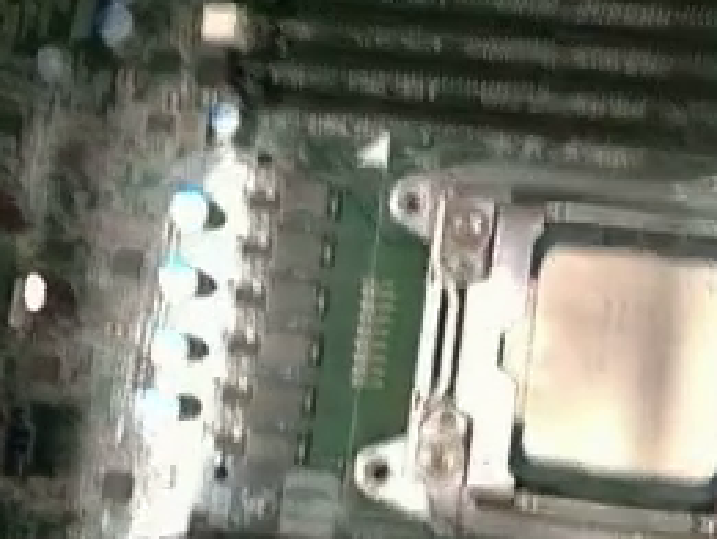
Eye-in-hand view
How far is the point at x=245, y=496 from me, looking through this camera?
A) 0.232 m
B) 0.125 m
A
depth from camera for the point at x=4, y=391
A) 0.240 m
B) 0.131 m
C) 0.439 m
A
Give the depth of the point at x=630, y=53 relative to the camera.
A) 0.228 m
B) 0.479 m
A
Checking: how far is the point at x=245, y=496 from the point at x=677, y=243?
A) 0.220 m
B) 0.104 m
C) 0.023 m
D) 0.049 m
B
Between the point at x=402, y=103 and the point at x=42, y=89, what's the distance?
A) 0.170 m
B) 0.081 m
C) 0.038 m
B
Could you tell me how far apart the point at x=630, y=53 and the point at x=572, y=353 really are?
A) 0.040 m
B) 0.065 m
B
